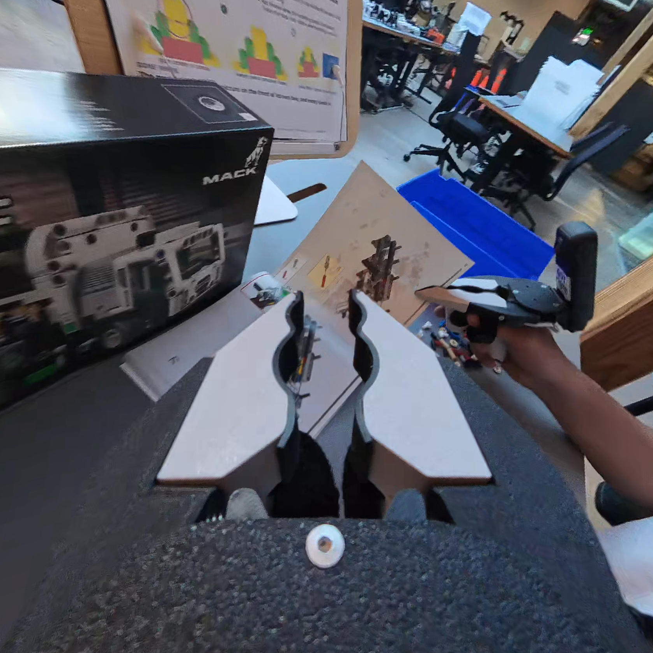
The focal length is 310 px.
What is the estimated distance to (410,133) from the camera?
3805 millimetres

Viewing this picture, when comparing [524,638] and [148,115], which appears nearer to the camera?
[524,638]

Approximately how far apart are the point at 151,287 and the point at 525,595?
0.942 feet

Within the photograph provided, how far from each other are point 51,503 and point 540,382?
1.590 feet

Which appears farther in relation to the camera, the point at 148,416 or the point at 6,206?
the point at 6,206

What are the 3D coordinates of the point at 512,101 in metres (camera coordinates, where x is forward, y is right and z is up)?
(3.022, 1.812, 2.169)

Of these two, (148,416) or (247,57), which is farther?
(247,57)

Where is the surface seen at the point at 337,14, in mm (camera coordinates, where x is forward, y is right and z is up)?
(385, 14, 381)

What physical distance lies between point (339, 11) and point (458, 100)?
3108mm

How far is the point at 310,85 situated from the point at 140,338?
14.02 inches

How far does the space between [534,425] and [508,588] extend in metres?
0.470

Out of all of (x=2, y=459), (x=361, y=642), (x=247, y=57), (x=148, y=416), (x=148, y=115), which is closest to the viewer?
(x=361, y=642)

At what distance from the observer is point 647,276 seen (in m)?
0.725

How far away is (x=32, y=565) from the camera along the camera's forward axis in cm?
19.6

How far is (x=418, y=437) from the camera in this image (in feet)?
0.234

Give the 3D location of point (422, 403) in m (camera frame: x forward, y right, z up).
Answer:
(0.080, 0.025, -0.020)

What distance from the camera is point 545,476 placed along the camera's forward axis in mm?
63

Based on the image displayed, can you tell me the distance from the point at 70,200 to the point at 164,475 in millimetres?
177

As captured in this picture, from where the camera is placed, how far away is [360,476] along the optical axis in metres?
0.294

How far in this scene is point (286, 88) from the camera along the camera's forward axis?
36.5 centimetres

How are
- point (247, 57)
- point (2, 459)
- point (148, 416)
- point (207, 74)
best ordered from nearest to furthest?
point (148, 416) < point (2, 459) < point (207, 74) < point (247, 57)

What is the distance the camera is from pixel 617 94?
12.031ft

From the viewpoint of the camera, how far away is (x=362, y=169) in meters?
0.371
